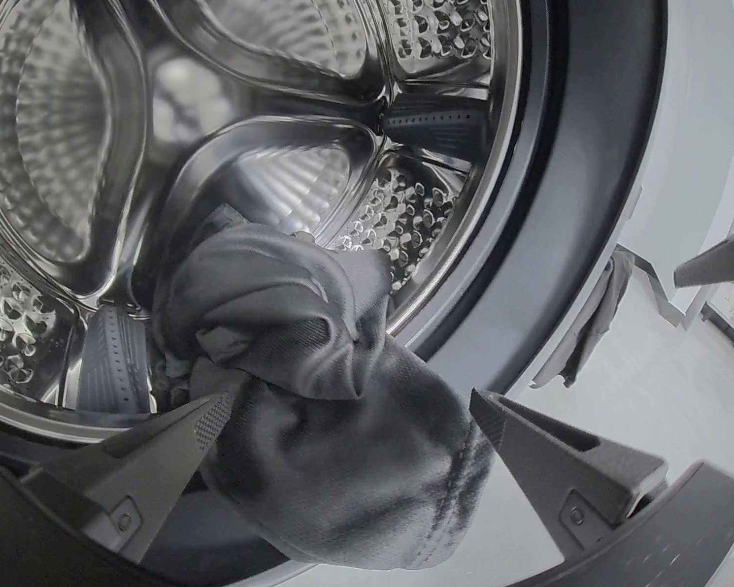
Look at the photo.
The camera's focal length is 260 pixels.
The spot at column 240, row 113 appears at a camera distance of 18.8 cm.
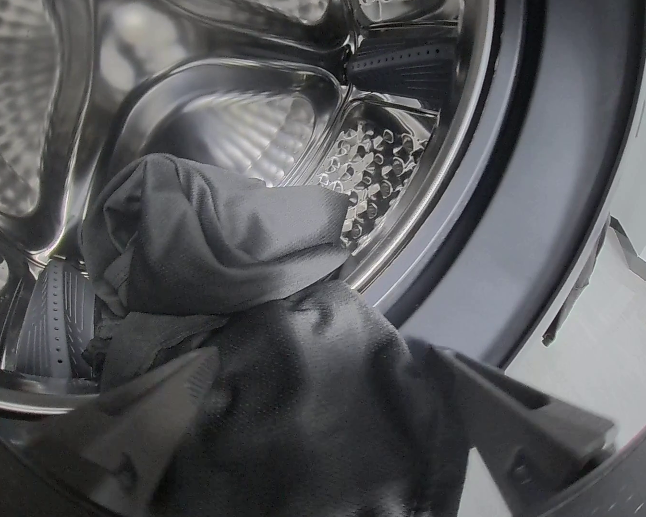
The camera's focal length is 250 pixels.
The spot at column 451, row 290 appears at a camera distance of 10.6 cm.
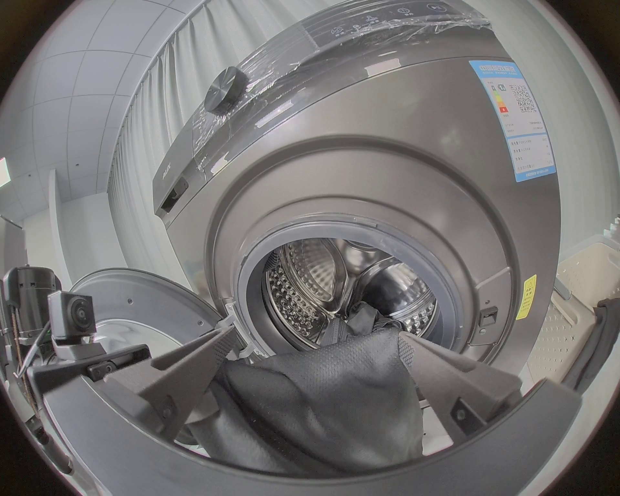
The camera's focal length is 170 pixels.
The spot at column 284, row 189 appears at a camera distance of 16.8 cm.
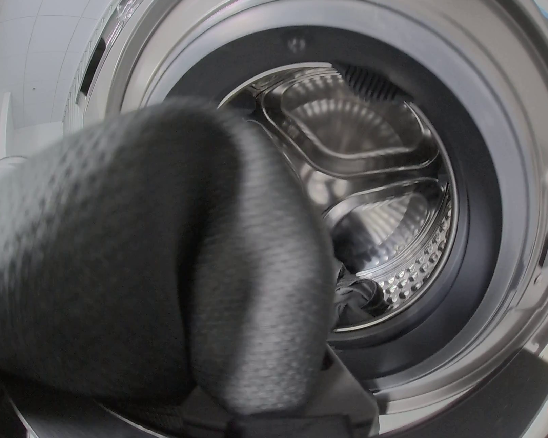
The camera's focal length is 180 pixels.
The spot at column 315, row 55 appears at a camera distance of 7.8 cm.
